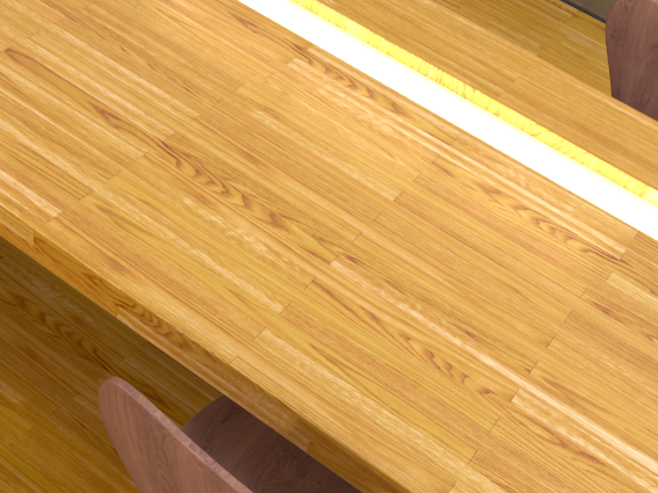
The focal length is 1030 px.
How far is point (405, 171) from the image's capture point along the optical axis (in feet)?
4.16

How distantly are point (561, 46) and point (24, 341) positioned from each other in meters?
2.21

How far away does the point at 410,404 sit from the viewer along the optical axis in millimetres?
1022

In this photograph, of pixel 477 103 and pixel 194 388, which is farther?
pixel 194 388

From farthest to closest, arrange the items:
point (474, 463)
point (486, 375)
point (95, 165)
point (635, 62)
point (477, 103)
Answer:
point (635, 62) → point (477, 103) → point (95, 165) → point (486, 375) → point (474, 463)

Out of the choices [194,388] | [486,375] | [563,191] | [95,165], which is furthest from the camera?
[194,388]

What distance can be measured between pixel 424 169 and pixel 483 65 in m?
0.27

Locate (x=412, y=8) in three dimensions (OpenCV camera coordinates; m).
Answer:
(0.12, -0.35, 1.53)

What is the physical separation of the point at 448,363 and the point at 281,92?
45 cm

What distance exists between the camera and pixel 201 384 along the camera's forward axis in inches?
67.7

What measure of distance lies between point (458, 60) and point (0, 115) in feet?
2.11

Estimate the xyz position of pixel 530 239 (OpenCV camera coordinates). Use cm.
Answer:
(24, -1, 123)

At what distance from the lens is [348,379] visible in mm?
1025

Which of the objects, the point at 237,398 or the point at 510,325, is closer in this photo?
the point at 237,398

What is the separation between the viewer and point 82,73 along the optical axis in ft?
4.13

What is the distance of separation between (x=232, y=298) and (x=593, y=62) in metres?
2.52

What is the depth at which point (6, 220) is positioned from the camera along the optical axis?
109 cm

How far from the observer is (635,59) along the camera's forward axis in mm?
2274

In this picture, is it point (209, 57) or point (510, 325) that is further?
point (209, 57)

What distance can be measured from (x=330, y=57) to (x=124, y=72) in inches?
11.3

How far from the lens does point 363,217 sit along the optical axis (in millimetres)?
1194

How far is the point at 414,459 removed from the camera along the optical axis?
3.21ft

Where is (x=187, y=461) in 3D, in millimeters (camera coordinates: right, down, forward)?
(-116, 175, 834)
